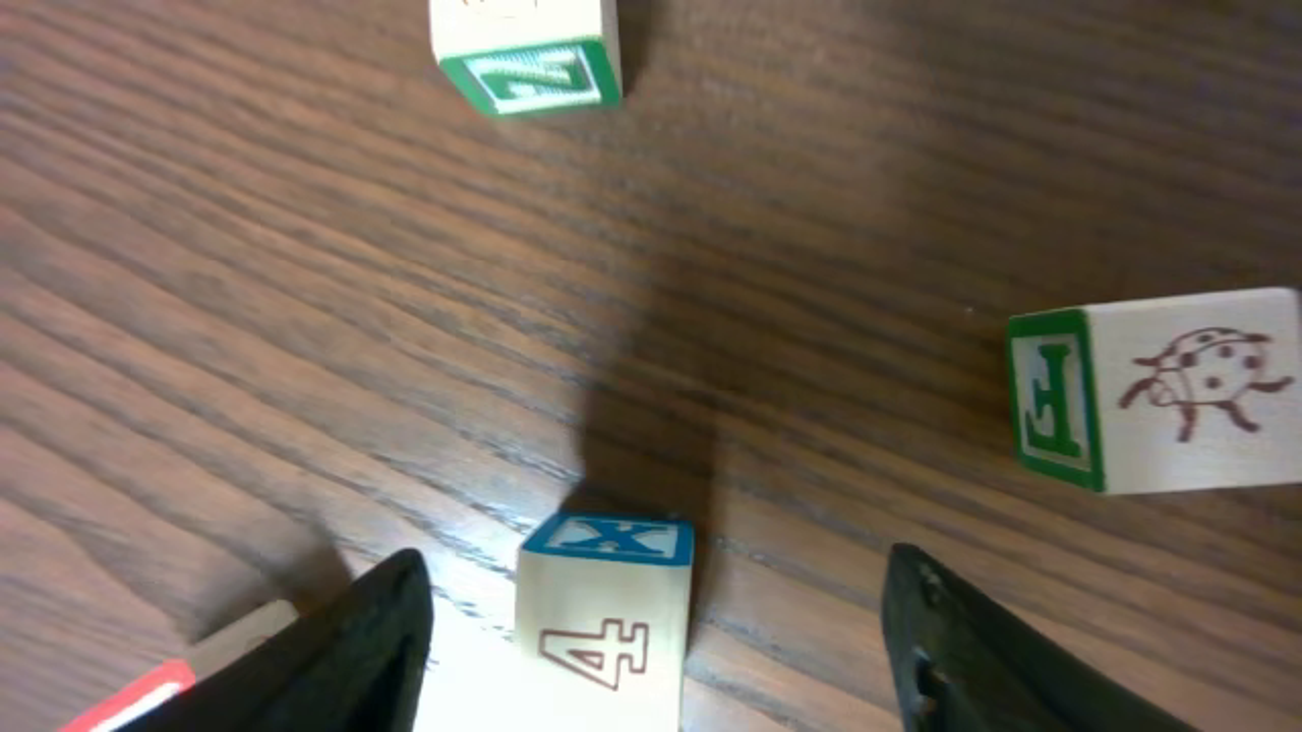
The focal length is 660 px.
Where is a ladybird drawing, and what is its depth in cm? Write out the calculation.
Pixel: (1209, 367)
Endpoints: (1124, 395), (1263, 375)
Span in pixels = sqrt((1263 - 1124)^2 + (395 - 375)^2) = 140 px
Real span: about 2.0 cm
Distance = focal length * real span / span in pixels = 660 * 2.0 / 140 = 9.4 cm
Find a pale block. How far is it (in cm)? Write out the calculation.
Pixel: (603, 576)
Endpoints: (518, 618), (687, 630)
Span in pixels = sqrt((687 - 518)^2 + (630 - 618)^2) = 169 px
Real span: about 2.8 cm
Distance = focal length * real span / span in pixels = 660 * 2.8 / 169 = 10.9 cm
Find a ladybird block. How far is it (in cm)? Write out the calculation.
Pixel: (1154, 385)
Endpoints: (1151, 299), (1166, 490)
Span in pixels = sqrt((1166 - 1151)^2 + (490 - 299)^2) = 192 px
Real span: about 2.9 cm
Distance = focal length * real span / span in pixels = 660 * 2.9 / 192 = 10.0 cm
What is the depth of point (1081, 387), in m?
0.106
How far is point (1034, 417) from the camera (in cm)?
12.2
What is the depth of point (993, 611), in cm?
7.3
